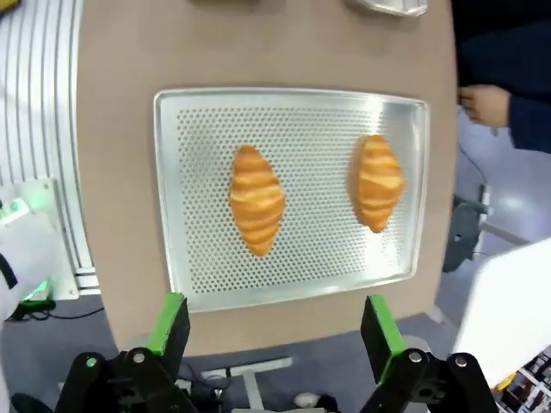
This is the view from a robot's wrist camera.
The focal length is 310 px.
Estimate how far from the lens the spot at (124, 119) is. Answer in centimetres. Answer in JSON.
Answer: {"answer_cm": 35.2}
Can you tell how far the perforated tray seen at (300, 120) is from the camera, in centimetres? Answer in JSON.
Answer: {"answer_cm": 40.8}
How far back from the lens is the spot at (430, 116), in centimetres? Answer in JSON.
Answer: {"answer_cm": 45.7}
